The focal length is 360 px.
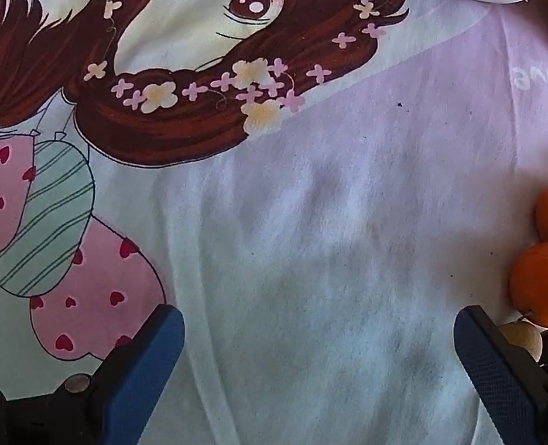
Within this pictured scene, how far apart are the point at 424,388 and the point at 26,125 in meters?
0.224

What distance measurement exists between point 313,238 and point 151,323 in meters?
0.071

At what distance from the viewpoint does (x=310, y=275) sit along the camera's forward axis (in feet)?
0.458

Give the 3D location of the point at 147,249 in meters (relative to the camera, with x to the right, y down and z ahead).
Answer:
(-0.051, 0.011, 0.138)

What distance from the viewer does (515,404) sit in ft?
0.209

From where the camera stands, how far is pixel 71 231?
0.137m

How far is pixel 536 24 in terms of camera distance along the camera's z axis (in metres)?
0.160

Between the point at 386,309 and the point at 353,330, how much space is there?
1.6 centimetres

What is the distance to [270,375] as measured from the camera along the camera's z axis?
13.3cm

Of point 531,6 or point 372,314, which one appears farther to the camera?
point 531,6

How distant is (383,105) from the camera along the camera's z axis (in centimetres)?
15.0

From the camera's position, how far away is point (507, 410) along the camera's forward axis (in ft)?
0.220

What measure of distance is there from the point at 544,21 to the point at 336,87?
169 mm

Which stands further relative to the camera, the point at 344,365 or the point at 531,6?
the point at 531,6

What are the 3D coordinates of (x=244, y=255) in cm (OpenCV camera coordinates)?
(-1.2, 1.3, 14.0)

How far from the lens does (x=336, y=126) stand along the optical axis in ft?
0.485

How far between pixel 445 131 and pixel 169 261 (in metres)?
0.134

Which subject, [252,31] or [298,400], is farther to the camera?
[252,31]

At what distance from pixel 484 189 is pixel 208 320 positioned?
135 millimetres

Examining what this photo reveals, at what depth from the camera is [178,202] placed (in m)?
0.142

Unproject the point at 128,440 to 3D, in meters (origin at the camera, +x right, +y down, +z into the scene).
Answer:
(-0.037, 0.052, 0.070)
